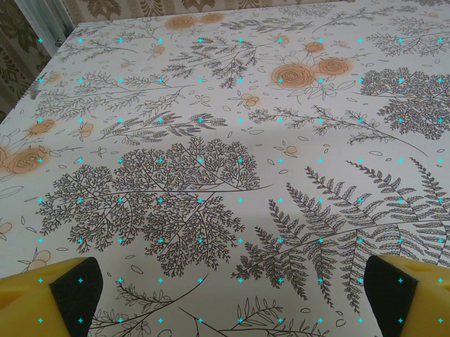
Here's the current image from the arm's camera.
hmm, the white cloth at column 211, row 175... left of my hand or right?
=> left
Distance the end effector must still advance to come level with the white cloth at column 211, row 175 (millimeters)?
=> 104
